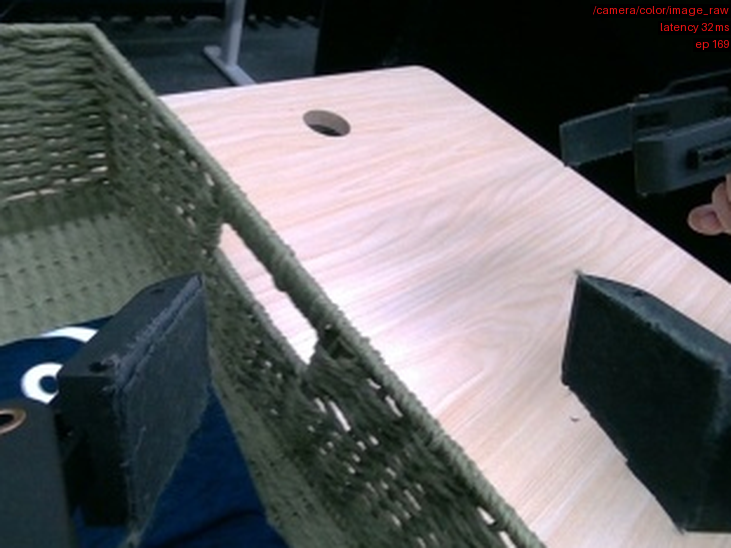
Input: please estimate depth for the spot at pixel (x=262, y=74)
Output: around 1980 millimetres
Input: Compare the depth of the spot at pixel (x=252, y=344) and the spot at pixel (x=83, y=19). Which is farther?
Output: the spot at pixel (x=83, y=19)
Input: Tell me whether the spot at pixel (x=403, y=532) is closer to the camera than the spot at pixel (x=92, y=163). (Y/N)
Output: Y
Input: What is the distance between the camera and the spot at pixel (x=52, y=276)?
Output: around 295 millimetres
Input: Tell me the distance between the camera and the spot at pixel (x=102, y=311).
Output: around 288 millimetres
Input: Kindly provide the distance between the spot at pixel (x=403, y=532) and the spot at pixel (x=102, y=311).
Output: around 204 millimetres
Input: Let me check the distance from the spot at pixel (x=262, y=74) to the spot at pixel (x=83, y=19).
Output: around 689 millimetres
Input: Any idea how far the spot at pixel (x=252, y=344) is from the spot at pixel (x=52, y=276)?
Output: around 141 millimetres
